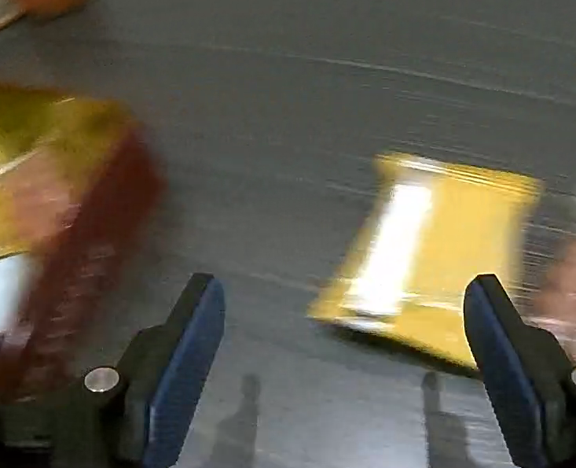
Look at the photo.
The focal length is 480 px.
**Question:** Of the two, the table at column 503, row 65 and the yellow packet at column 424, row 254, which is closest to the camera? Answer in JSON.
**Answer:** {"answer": "yellow packet"}

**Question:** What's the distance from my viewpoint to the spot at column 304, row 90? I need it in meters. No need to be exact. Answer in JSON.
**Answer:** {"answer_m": 0.28}

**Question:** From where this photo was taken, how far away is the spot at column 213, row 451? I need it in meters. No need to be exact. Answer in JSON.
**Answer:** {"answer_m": 0.18}

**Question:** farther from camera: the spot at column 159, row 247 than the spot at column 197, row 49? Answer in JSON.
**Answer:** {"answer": false}

